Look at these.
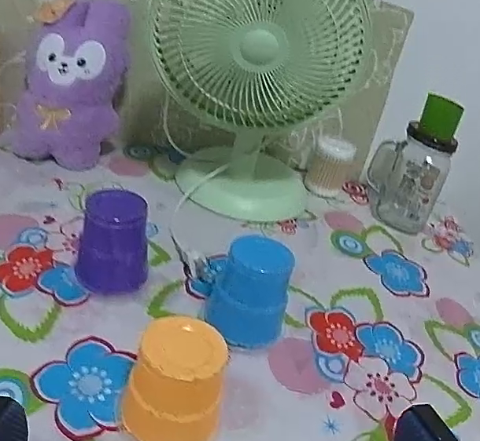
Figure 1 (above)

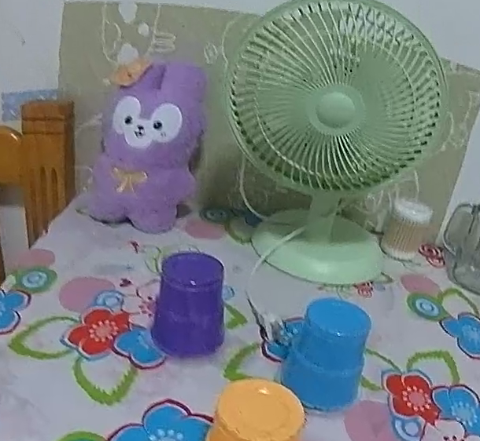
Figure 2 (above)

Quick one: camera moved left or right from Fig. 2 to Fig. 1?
right
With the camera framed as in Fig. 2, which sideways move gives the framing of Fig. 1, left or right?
right
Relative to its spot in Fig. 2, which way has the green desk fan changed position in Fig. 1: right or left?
left
